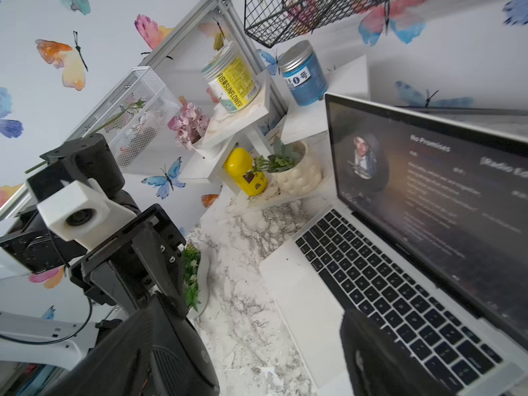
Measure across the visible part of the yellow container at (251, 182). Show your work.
True size ≈ 12.6 cm
Edge pixels: (230, 153), (261, 192)
Size in pixels = √((261 − 230)² + (192 − 153)²) = 50 px
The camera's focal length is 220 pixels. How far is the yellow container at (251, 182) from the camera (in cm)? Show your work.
Depth = focal length × true size / size in pixels = 220 × 12.6 / 50 = 55.4 cm
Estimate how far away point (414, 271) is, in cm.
31.1
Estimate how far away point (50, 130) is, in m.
0.556
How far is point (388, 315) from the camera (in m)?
0.302
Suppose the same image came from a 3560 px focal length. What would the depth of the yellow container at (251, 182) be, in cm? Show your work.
Depth = focal length × true size / size in pixels = 3560 × 12.6 / 50 = 897.1 cm
